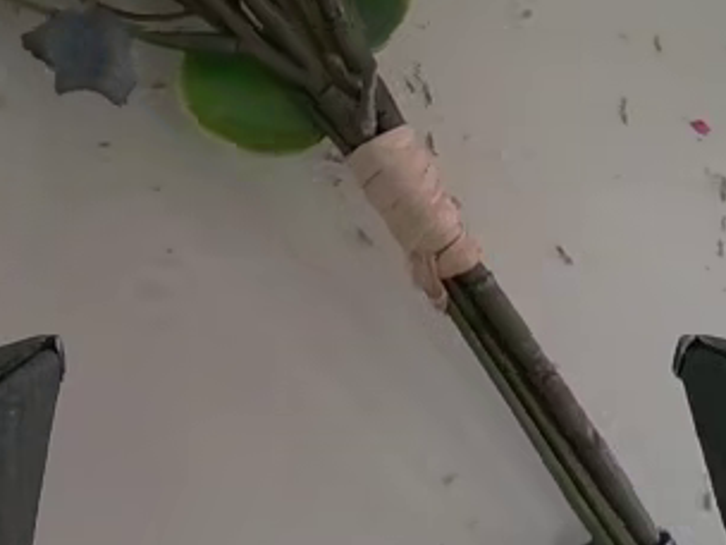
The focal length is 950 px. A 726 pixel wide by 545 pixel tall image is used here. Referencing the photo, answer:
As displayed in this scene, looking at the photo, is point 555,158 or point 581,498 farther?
point 555,158

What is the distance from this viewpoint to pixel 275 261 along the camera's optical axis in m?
0.17

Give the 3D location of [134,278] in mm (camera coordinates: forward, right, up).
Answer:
(162, -40, -1)

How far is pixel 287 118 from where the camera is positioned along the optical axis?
0.500 feet

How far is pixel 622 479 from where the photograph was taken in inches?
6.17

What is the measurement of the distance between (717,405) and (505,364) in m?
0.06

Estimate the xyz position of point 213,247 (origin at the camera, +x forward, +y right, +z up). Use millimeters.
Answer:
(167, -27, 4)

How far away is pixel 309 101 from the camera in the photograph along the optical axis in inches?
5.91

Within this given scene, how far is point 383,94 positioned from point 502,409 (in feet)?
0.20

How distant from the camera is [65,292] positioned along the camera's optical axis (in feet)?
0.52

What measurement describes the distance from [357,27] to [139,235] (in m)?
0.05

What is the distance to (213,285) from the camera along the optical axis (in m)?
0.17

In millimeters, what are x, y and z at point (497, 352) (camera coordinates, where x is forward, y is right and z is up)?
(154, 21, -13)

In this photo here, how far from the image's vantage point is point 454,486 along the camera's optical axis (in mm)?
169

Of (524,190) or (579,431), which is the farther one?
(524,190)

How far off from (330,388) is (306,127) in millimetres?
46

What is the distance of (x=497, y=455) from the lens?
17.2 centimetres

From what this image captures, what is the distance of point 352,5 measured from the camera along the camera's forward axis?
14.9 cm

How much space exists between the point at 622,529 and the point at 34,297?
0.10 metres
